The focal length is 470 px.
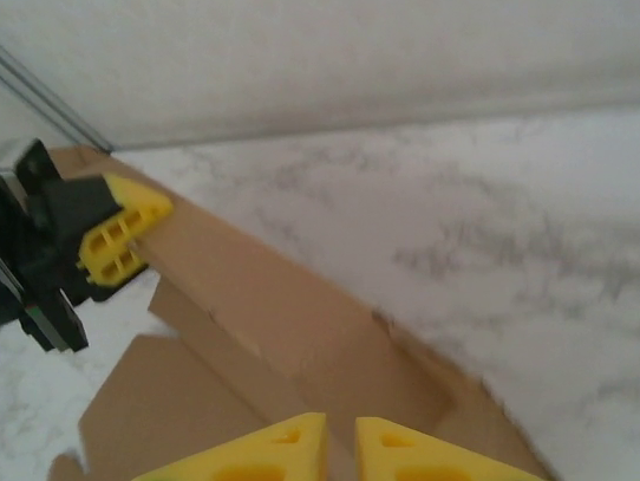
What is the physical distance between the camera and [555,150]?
423mm

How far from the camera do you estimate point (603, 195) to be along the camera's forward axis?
0.38 meters

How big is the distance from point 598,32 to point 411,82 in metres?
0.18

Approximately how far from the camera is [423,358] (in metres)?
0.18

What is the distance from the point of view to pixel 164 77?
631 millimetres

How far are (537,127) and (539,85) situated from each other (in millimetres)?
49

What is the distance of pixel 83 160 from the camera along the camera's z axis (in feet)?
1.24

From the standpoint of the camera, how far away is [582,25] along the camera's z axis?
39.6cm

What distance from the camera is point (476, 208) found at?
1.401ft

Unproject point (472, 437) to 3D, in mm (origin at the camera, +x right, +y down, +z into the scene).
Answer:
(59, 76, 173)

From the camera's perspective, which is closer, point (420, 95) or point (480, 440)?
point (480, 440)

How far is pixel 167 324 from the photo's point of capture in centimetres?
52.2

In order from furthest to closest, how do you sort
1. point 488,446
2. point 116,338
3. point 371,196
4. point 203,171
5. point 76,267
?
point 203,171 → point 116,338 → point 371,196 → point 76,267 → point 488,446

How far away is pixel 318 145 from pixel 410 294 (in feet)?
0.81

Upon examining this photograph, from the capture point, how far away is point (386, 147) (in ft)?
1.71

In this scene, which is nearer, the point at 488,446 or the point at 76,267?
the point at 488,446

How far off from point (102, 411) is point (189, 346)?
11.8 centimetres

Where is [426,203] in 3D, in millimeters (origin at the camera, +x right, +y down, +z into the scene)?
(105, -36, 455)

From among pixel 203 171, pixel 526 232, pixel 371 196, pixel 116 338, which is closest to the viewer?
pixel 526 232

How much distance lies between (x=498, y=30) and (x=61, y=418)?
0.60 m

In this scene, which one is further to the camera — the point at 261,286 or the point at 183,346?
the point at 183,346

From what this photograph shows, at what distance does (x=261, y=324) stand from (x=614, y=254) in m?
0.30

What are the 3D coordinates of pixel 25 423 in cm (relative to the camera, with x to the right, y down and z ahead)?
(-33.8, 21.0, 53.5)
